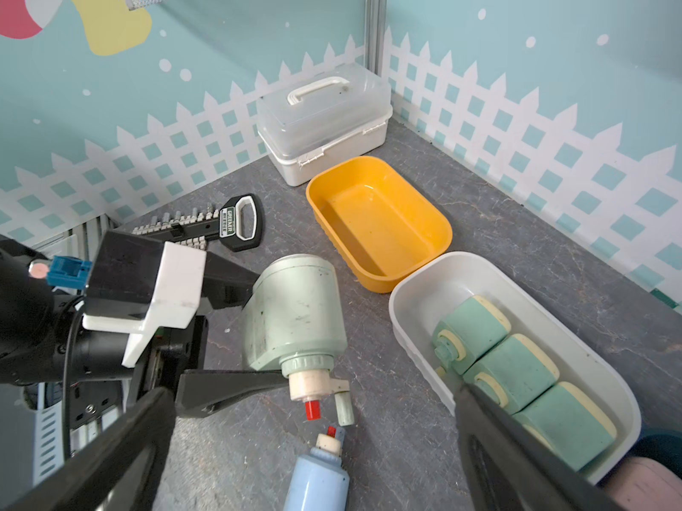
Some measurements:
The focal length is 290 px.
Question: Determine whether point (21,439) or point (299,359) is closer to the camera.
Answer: Point (299,359), I think.

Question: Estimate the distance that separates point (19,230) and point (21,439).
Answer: Looks like 0.378 m.

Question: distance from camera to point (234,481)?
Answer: It's roughly 0.341 m from the lens.

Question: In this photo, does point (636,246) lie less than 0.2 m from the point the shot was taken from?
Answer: No.

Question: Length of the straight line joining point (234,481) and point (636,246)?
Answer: It's about 0.658 m.

